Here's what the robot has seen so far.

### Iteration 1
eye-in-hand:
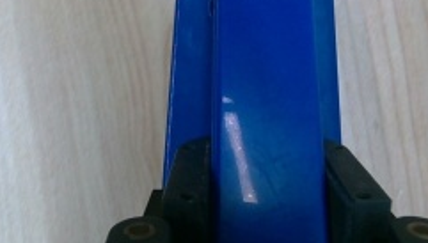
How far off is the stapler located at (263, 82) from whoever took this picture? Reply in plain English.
I'd estimate 9 centimetres.
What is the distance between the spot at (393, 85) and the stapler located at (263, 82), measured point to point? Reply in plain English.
Somewhere around 7 centimetres.
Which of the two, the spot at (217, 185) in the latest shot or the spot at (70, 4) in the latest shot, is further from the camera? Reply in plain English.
I think the spot at (70, 4) in the latest shot.
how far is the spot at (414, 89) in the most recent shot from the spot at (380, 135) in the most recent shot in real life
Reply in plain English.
Approximately 2 centimetres.

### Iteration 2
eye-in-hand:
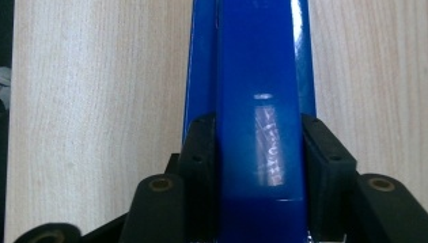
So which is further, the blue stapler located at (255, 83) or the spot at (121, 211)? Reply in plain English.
It would be the spot at (121, 211).
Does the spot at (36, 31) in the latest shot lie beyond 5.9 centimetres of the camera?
Yep
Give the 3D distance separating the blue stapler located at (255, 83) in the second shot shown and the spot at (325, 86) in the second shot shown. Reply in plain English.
Best guess: 6 centimetres.
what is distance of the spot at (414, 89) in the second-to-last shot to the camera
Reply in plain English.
Approximately 13 centimetres.
